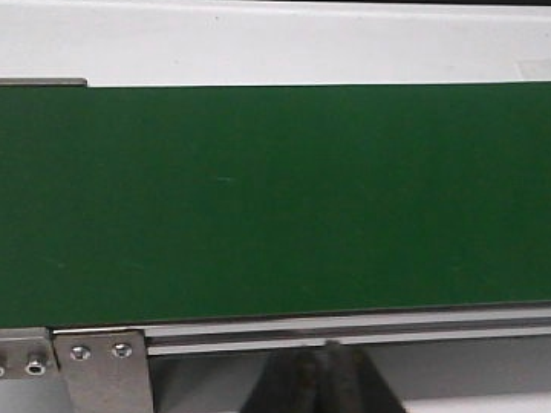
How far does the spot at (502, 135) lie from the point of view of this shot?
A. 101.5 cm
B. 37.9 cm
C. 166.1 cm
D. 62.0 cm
B. 37.9 cm
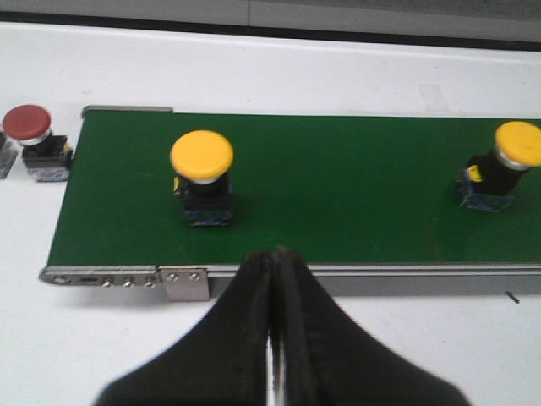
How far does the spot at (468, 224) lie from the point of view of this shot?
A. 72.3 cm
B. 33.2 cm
B. 33.2 cm
